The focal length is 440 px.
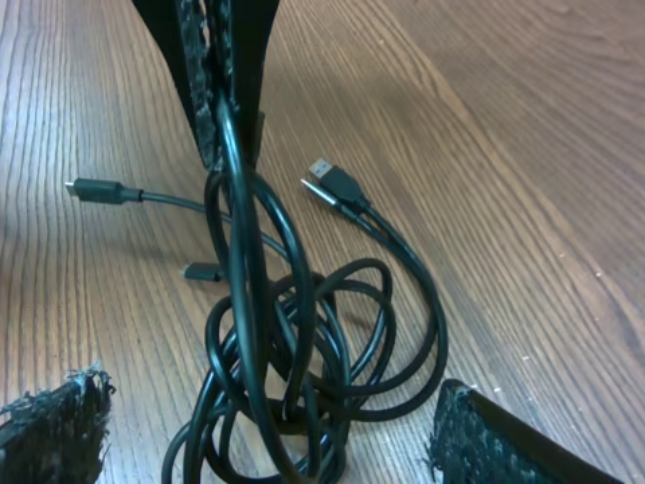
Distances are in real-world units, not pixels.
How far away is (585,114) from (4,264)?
15.85 inches

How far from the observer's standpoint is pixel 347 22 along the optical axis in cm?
37.4

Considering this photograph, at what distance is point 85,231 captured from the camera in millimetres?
282

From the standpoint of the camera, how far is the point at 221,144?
10.2 centimetres

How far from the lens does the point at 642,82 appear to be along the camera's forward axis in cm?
31.9

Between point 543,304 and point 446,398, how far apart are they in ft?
0.573

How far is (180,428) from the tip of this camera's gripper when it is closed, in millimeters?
152

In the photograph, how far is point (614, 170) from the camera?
0.285m

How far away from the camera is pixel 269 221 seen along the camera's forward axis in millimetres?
278

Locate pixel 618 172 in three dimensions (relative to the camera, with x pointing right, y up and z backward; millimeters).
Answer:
(179, 42, -284)

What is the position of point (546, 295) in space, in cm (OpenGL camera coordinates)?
(11.9, -2.8, -24.7)

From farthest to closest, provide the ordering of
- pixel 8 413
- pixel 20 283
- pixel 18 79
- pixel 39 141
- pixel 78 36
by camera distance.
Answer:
pixel 78 36
pixel 18 79
pixel 39 141
pixel 20 283
pixel 8 413

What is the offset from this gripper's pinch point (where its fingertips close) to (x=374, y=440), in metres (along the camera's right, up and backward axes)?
(0.035, -0.061, -0.119)

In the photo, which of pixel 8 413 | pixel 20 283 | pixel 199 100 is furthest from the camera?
pixel 20 283

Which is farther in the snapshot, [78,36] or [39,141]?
[78,36]

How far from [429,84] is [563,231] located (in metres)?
0.143

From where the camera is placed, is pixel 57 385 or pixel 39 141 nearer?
pixel 57 385

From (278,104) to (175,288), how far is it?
0.530 feet

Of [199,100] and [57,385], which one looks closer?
[199,100]

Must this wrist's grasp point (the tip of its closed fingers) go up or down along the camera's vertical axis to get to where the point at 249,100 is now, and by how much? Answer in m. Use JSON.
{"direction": "up", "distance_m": 0.068}

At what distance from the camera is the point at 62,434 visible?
2.74 inches

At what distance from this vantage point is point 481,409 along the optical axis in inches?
3.18

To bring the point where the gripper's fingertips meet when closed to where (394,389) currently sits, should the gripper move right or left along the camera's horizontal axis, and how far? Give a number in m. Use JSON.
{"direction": "right", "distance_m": 0.046}

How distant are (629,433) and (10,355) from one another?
32.6 centimetres

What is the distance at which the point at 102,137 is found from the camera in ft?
1.068

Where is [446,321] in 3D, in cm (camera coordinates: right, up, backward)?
(6.6, -4.3, -24.1)

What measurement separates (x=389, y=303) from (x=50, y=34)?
418mm
